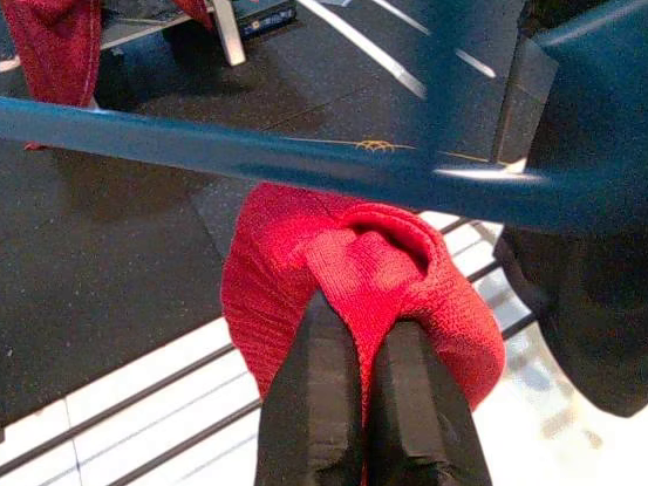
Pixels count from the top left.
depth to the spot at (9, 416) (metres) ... 0.810
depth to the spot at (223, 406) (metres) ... 0.788
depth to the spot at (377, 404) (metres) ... 0.068
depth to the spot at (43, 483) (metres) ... 0.745
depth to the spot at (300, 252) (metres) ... 0.101
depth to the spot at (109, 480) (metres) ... 0.740
